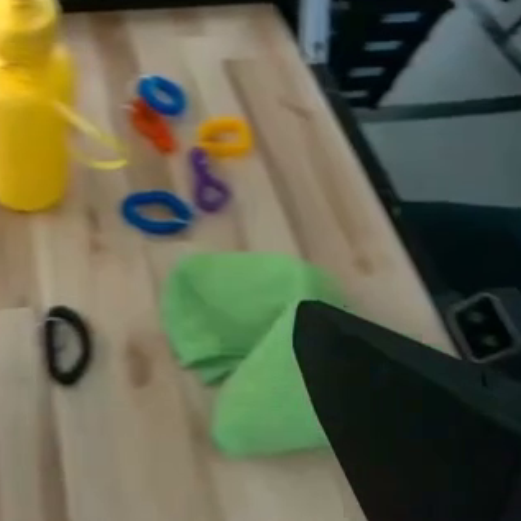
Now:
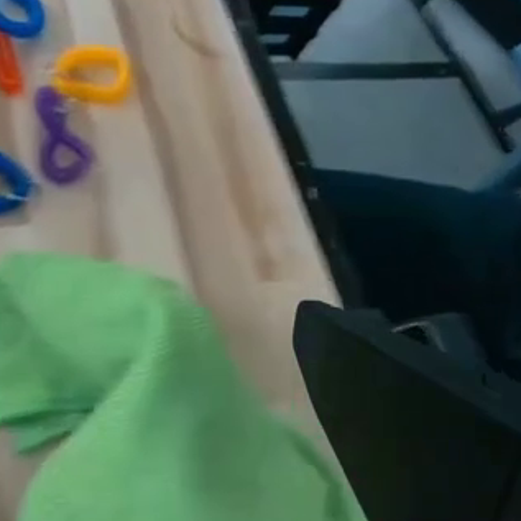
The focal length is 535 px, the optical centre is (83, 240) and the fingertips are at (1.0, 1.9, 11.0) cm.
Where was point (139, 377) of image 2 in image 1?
[280, 333]
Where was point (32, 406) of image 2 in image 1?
[209, 353]
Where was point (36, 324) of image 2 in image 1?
[210, 300]
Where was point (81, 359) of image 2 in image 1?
[243, 320]
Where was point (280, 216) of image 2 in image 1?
[372, 228]
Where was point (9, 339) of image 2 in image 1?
[190, 311]
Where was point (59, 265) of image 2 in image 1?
[226, 259]
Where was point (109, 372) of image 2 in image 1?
[259, 330]
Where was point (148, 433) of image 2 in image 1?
[286, 371]
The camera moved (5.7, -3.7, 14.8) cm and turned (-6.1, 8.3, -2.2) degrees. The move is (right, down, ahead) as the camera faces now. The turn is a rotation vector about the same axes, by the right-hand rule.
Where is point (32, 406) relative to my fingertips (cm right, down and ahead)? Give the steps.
Match in image 1: (209, 353)
Lens distortion: small
With the camera's turn undone = (209, 353) rotated by (6.1, -8.3, 2.2) degrees = (125, 296)
Shift in y = 296 − 406 = -110 px
Pixels from centre = 296 − 240 = 56 px
Depth = (focal length × move down − pixels from centre × move ahead) ÷ shift = (535 × (-3.7) − 56 × 14.8) ÷ (-110) = (-1979.5 − 828.8) ÷ (-110) = -2808.3 ÷ (-110) = 25.5 cm
Right of the camera = (x − centre x) × depth ÷ focal length = (32 − 83) × 25.5 ÷ 535 = -2.4 cm
Down from the camera = (y − centre y) × depth ÷ focal length = (406 − 240) × 25.5 ÷ 535 = 7.9 cm
From the fingertips = (right, down, depth) − fingertips = (-2.4, 7.9, 25.5) − (1.0, 1.9, 11.0) = (-3.4, 6.0, 14.5) cm
Between the fingers? no
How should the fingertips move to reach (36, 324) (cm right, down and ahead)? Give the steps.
Match in image 1: (210, 300)
Lens distortion: small
With the camera's turn undone = (210, 300) rotated by (6.1, -8.3, 2.2) degrees = (128, 245)
Shift in x = 128 − 36 = 92 px
Pixels from centre = 128 − 83 = 45 px
Depth = (focal length × move right − pixels from centre × move ahead) ÷ shift = (535 × 5.7 − 45 × 14.8) ÷ 92 = (3049.5 − 666) ÷ 92 = 2383.5 ÷ 92 = 25.9 cm
Right of the camera = (x − centre x) × depth ÷ focal length = (36 − 83) × 25.9 ÷ 535 = -2.3 cm
Down from the camera = (y − centre y) × depth ÷ focal length = (324 − 240) × 25.9 ÷ 535 = 4.1 cm
From the fingertips = (right, down, depth) − fingertips = (-2.3, 4.1, 25.9) − (1.0, 1.9, 11.0) = (-3.3, 2.2, 14.9) cm
Between the fingers? no
